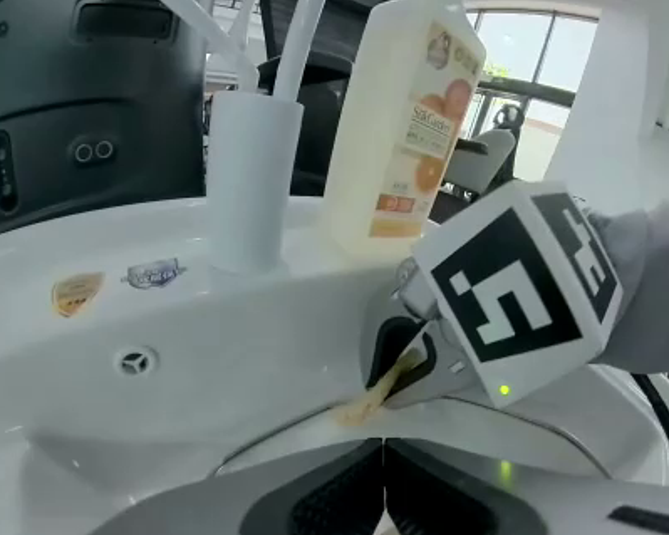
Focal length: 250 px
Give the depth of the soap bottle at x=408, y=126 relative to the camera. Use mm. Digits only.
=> 181
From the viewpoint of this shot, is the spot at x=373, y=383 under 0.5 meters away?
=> yes
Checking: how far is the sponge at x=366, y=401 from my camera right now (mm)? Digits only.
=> 189
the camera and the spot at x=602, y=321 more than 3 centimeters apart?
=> yes
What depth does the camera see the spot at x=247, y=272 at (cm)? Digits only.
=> 17.8
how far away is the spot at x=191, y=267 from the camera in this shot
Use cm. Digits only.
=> 17.4
